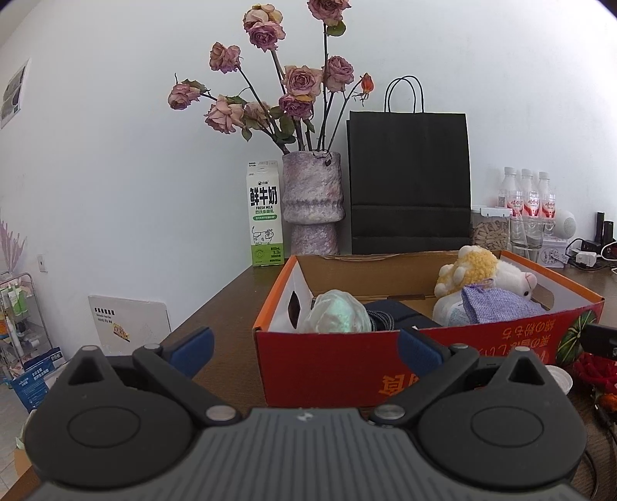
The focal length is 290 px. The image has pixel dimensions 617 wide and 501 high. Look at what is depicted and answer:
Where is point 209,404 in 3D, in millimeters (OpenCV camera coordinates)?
(-24, 36, 61)

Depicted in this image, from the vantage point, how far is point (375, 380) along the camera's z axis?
0.616ft

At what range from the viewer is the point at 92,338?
3.153 ft

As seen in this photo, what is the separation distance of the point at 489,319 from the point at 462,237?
378mm

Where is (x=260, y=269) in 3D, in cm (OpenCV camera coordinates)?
(-10.0, 2.5, 61.8)

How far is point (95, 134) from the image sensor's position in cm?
74.3

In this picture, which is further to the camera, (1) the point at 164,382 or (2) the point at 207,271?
(2) the point at 207,271

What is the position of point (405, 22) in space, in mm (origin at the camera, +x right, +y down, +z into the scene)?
(262, -619, 535)

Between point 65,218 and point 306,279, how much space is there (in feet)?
3.530

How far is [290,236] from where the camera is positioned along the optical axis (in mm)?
646

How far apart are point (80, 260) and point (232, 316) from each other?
925 millimetres

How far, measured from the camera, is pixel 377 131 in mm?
538

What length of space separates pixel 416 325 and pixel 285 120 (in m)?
0.489

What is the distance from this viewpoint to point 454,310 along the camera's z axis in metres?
0.259

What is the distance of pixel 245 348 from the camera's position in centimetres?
30.1

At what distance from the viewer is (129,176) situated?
0.756 meters

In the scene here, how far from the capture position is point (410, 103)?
59.0 centimetres

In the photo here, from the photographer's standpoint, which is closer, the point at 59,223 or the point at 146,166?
the point at 146,166

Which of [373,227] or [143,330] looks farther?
[143,330]

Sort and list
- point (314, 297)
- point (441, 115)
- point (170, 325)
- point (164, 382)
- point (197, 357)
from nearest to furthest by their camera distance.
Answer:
point (164, 382) → point (197, 357) → point (314, 297) → point (441, 115) → point (170, 325)

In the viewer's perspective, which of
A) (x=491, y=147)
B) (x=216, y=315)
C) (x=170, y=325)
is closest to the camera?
(x=216, y=315)

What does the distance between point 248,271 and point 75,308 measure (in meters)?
0.960

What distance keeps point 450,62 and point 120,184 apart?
1.032 m
